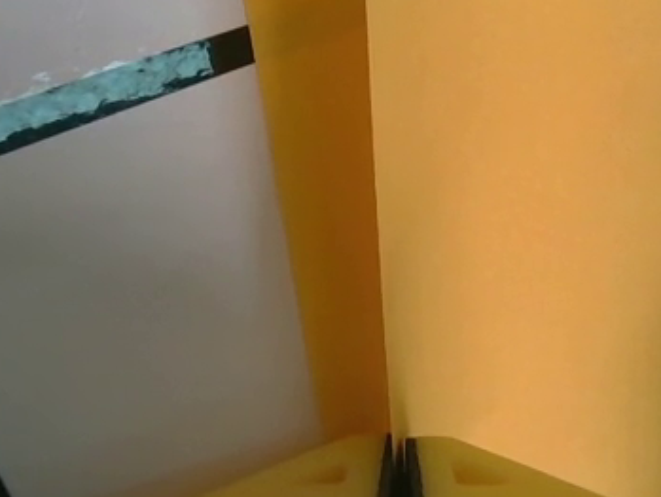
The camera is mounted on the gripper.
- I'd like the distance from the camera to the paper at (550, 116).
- about 10.4 cm
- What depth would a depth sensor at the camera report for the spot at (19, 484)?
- about 7.3 cm
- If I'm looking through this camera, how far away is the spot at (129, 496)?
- about 8.0 cm
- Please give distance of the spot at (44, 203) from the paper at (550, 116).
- about 6.8 cm
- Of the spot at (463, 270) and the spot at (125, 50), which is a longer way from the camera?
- the spot at (463, 270)
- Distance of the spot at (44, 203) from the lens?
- about 7.0 cm
